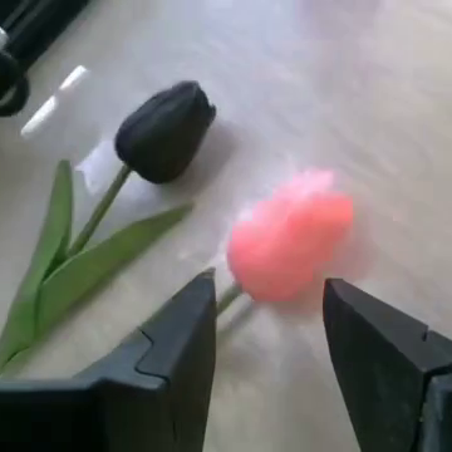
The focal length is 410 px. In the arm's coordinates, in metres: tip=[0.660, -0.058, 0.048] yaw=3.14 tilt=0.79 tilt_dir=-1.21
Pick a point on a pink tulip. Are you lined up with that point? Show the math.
Pink tulip: at (289, 235)
Spot straight below the gripper: (309, 316)
Gap right in the image ≈ -0.001 m
Gap up in the image ≈ 0.023 m
Image right, in the arm's axes = (cos(yaw), sin(yaw)) = (cos(3.14), sin(3.14)) = (-1.000, 0.002)
Image up, in the arm's axes = (-sin(yaw), cos(yaw)) = (-0.002, -1.000)
Move = gap right × image right + gap up × image up = -0.001 × (-1.000, 0.002) + 0.023 × (-0.002, -1.000) = (0.001, -0.023) m
Goal = tip + move = (0.660, -0.058) + (0.001, -0.023) = (0.661, -0.081) m
Distance to move = √(0.001² + (-0.023)²) = 0.023 m
Lined up (within 0.02 m)? 0.023 ≥ 0.02, so no
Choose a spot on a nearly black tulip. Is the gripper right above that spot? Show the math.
Nearly black tulip: at (165, 132)
Spot straight below the gripper: (309, 316)
Gap right in the image ≈ -0.047 m
Gap up in the image ≈ 0.070 m
Image right, in the arm's axes = (cos(yaw), sin(yaw)) = (cos(3.14), sin(3.14)) = (-1.000, 0.002)
Image up, in the arm's axes = (-sin(yaw), cos(yaw)) = (-0.002, -1.000)
Move = gap right × image right + gap up × image up = -0.047 × (-1.000, 0.002) + 0.070 × (-0.002, -1.000) = (0.047, -0.070) m
Goal = tip + move = (0.660, -0.058) + (0.047, -0.070) = (0.707, -0.128) m
Distance to move = √(0.047² + (-0.070)²) = 0.084 m
Lined up (within 0.02 m)? 0.084 ≥ 0.02, so no
